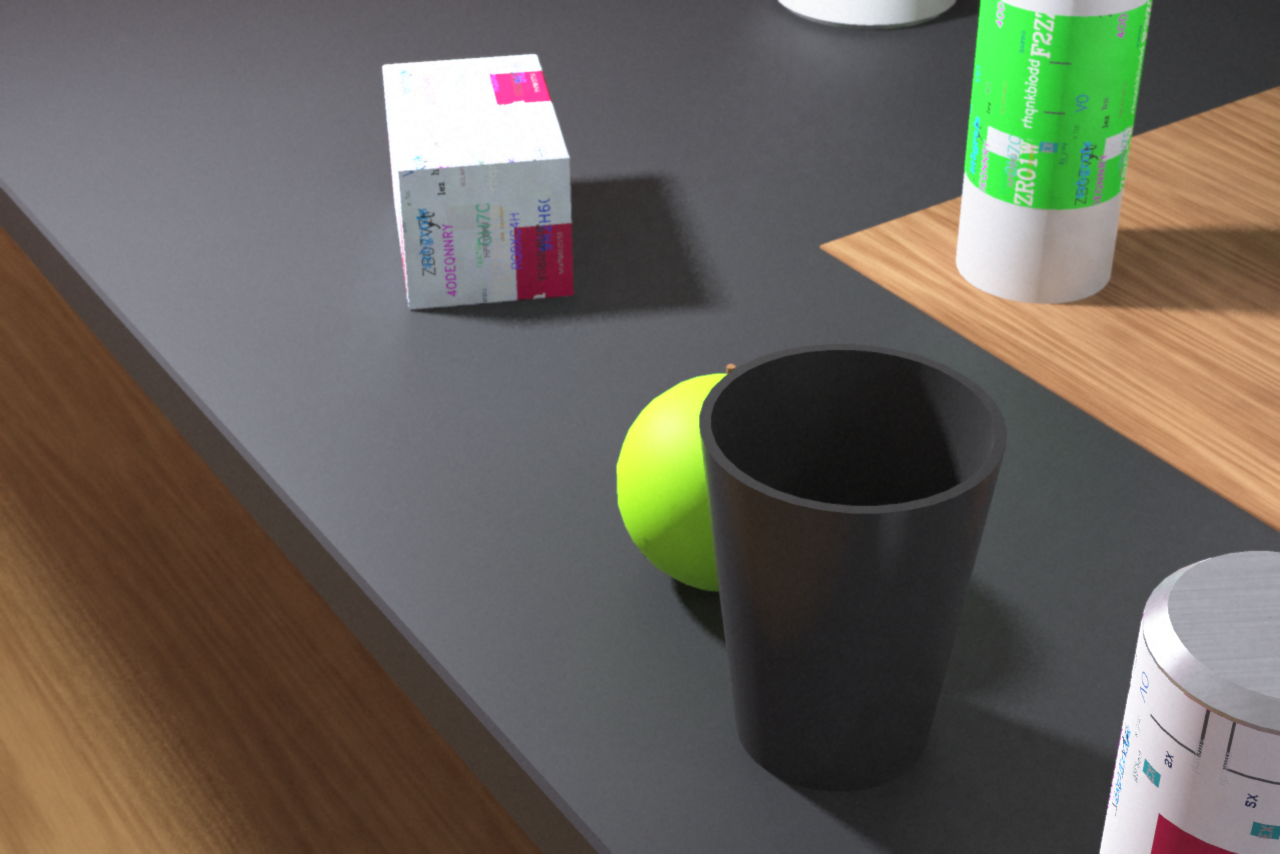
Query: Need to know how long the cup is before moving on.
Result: 4.6in
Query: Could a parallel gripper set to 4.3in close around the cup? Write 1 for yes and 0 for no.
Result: 1
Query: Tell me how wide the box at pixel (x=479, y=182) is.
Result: 2.5in
